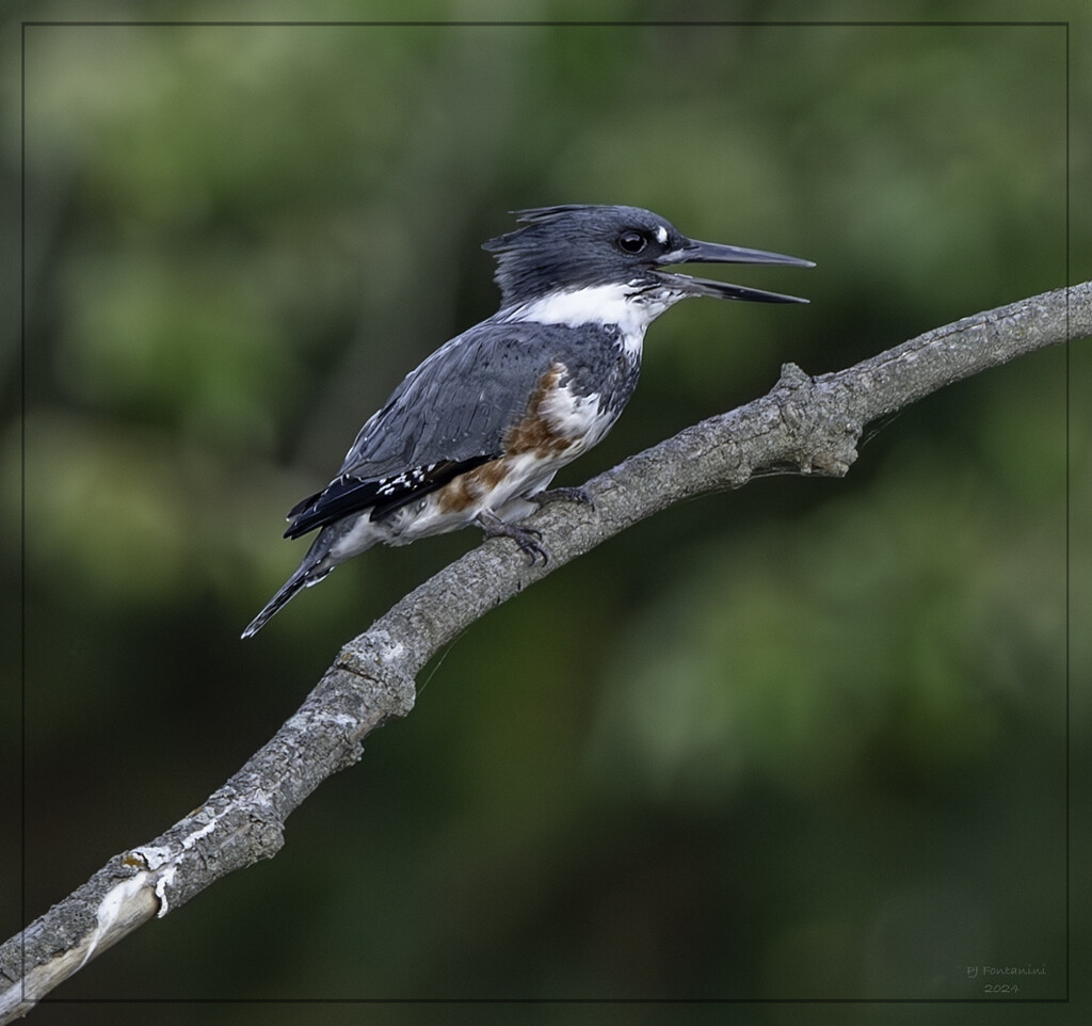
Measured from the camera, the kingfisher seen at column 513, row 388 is 86.7 cm away.
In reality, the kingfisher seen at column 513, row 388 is 9.4 cm wide.
